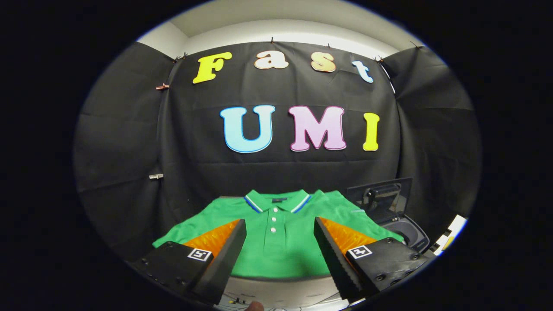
Question: Distance of the spot at [307, 214] from the lens? Use a full sentence.
Answer: Looking through the camera, the spot at [307, 214] is about 0.269 meters away.

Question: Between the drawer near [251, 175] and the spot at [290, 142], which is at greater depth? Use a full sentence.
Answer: I don't see the drawer anywhere in the frame.

Question: Can you tell how far the spot at [157, 176] is from the camera? Use a full sentence.
Answer: The depth at the spot at [157, 176] is 0.682 meters.

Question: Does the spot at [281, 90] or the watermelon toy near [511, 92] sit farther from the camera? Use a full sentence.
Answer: I'd need a view that shows the watermelon toy, and this one doesn't.

